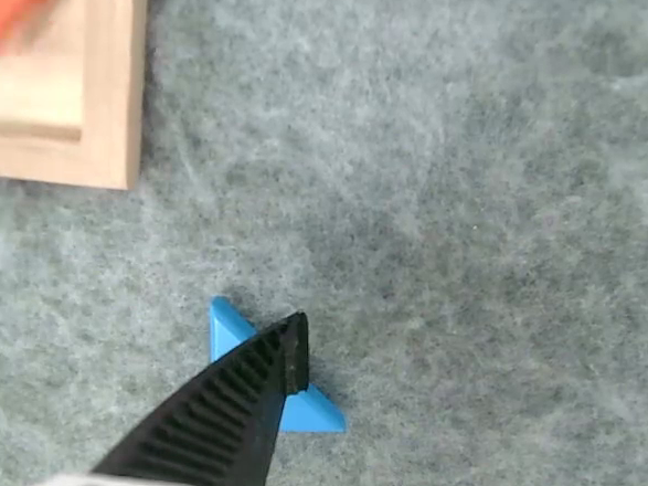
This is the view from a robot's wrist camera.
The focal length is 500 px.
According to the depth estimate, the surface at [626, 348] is 0.143 m from the camera.
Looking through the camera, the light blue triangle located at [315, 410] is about 0.137 m away.
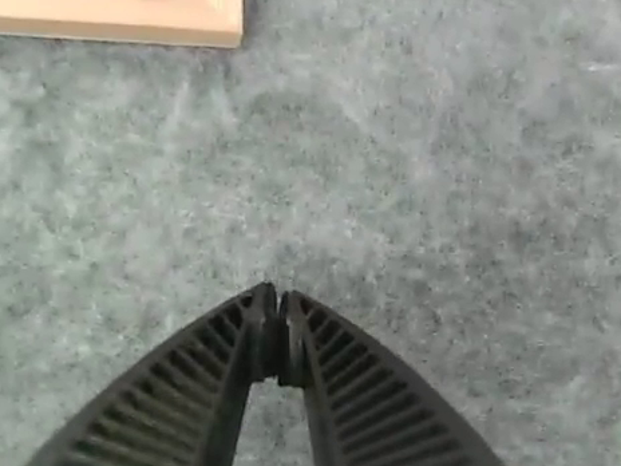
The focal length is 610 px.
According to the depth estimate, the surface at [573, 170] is 0.173 m from the camera.
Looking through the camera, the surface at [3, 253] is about 0.146 m away.
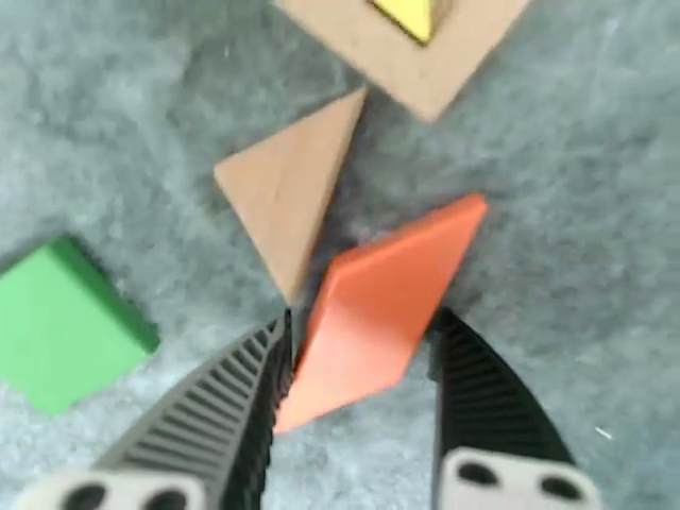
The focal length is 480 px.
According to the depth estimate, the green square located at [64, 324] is 0.108 m from the camera.
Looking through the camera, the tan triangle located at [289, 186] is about 0.096 m away.
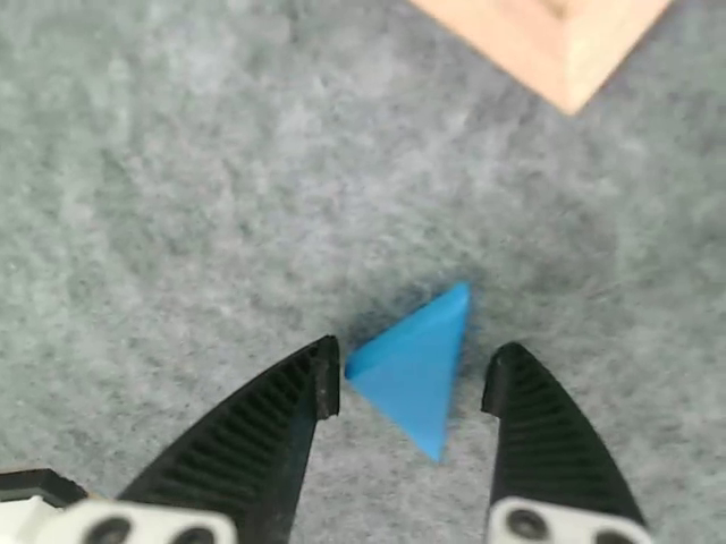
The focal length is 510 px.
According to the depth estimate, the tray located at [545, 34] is 0.083 m from the camera.
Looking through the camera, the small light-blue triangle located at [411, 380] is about 0.122 m away.
